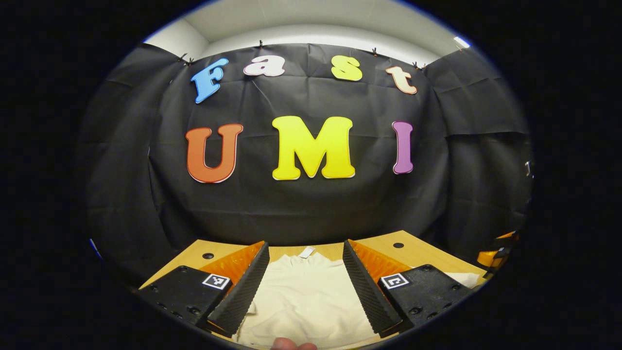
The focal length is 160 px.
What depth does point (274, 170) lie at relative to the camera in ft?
2.046

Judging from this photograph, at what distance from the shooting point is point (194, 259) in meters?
0.388

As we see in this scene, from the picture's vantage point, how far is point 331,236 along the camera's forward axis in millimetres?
680

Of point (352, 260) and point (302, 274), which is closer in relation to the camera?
point (352, 260)

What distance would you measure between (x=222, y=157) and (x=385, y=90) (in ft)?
3.004

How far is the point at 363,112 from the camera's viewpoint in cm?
65.0

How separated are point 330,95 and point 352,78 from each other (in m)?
0.204

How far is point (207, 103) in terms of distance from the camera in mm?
574

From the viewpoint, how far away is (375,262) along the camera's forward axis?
96mm

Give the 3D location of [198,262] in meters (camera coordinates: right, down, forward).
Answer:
(-0.413, 0.354, 0.380)

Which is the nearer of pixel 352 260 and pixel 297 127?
pixel 352 260

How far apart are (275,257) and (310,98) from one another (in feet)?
2.601

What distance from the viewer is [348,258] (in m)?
0.120

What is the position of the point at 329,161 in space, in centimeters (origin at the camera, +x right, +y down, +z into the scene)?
(8.0, -7.8, 64.2)

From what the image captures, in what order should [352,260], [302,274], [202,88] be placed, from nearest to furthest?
1. [352,260]
2. [302,274]
3. [202,88]

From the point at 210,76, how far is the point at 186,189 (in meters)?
0.718

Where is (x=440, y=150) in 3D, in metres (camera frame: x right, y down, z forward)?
(0.787, -0.186, 0.685)

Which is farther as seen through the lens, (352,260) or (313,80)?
(313,80)

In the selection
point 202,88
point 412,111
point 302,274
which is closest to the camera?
point 302,274

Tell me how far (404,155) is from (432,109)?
0.466m

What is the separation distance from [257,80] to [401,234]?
1144mm

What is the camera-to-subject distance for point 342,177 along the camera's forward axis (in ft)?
2.153

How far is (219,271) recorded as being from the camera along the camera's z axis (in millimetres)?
75
